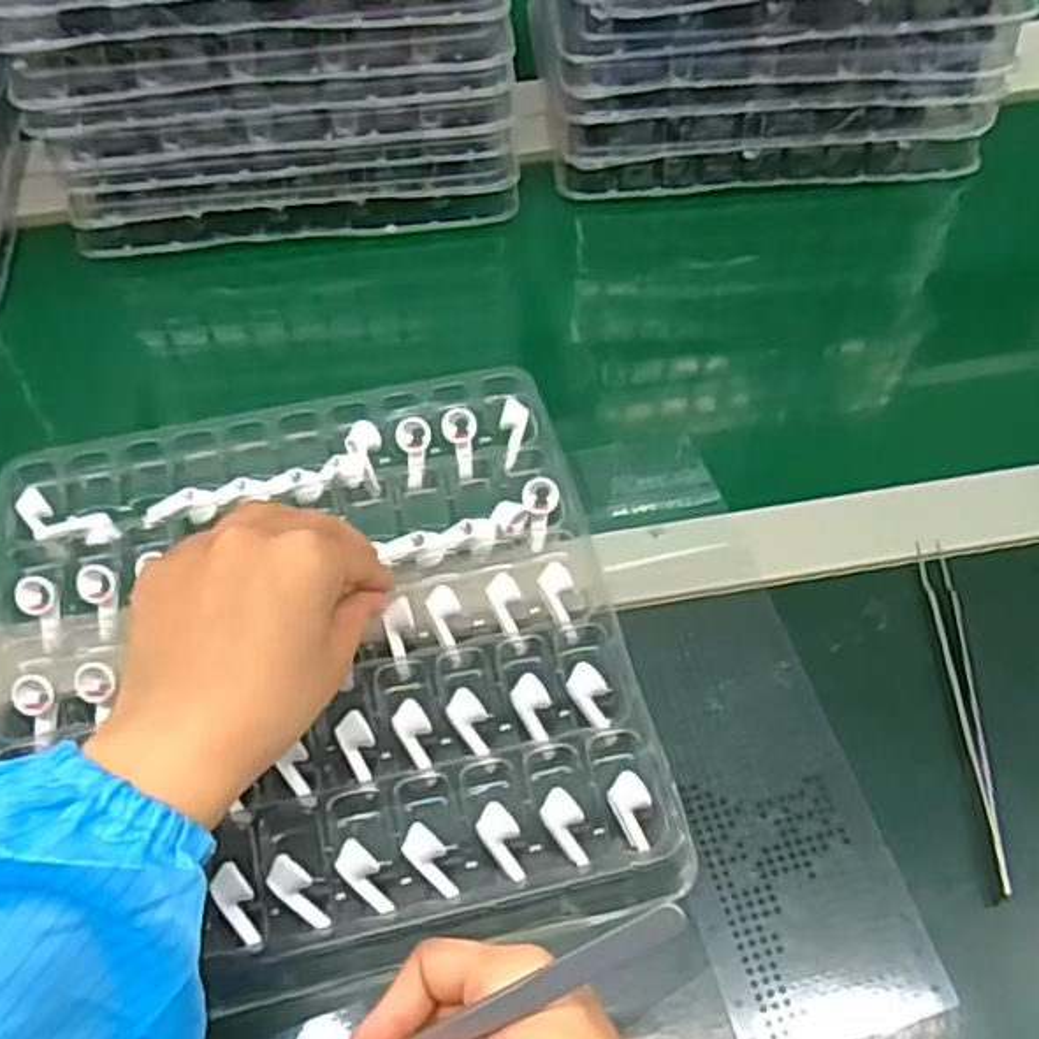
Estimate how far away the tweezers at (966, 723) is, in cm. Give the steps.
Opposite edges: (928, 550), (1012, 894)
Actual size parallel to the image plane ≈ 14.4 cm
Size in the image = sqrt((1012 - 928)^2 + (894 - 550)^2) = 354 px
Focal length ≈ 990 px
Depth = focal length * actual size / size in the image = 990 * 14.4 / 354 = 40.3 cm
